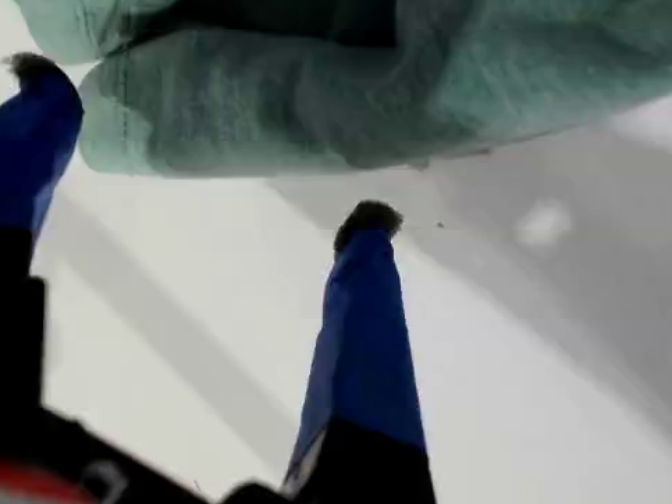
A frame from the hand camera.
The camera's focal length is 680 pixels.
Q: Measure the spot at (281, 401) to the spot at (632, 156), straight line. Use centimeters. Number only.
A: 14.6
Q: How far do you reckon the spot at (621, 242) is from the spot at (297, 288)? Use centimeters. Number only.
A: 9.7
Q: Along the camera's viewing axis, how much farther is the spot at (615, 481) than the spot at (621, 242)? Use centimeters. Number only.
A: 3.4
Q: What is the depth value of the spot at (560, 483)? Use centimeters. Number only.
A: 19.5
Q: Based on this photo, what's the distance between the spot at (615, 481) and the spot at (635, 415)? Use centimeters. Number only.
A: 2.5
Q: Depth check: is the spot at (281, 401) in front of the spot at (632, 156) from the camera's point of view?
A: nope
Q: camera to the spot at (635, 415) distance pls
Use centimeters. Number only.
A: 17.1
